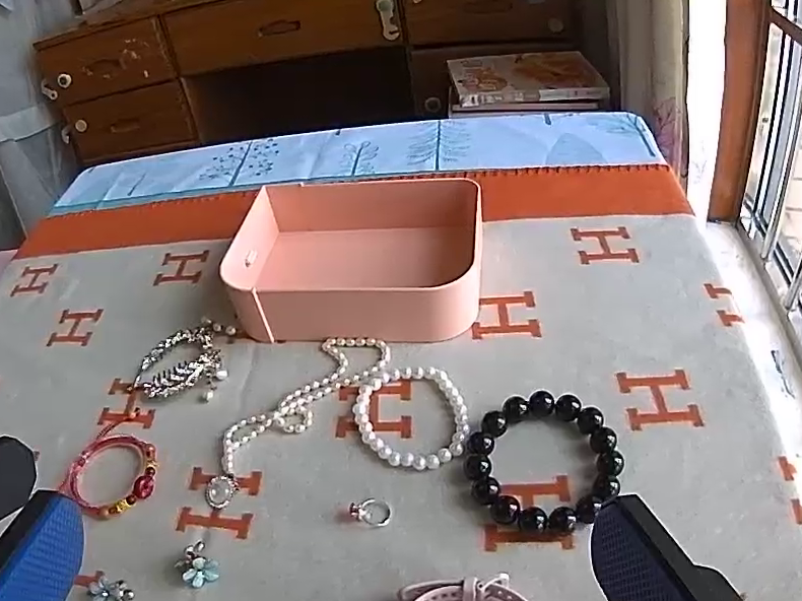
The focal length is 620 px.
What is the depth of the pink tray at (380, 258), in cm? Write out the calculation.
Physical size ≈ 18.8 cm
Edges: (222, 259), (480, 259)
Size in the image = 480 - 222 = 258 px
Distance = focal length · physical size / size in the image = 620 · 18.8 / 258 = 45.2 cm
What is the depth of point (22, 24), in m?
1.285
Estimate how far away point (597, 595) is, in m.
0.265
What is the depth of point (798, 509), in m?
0.260
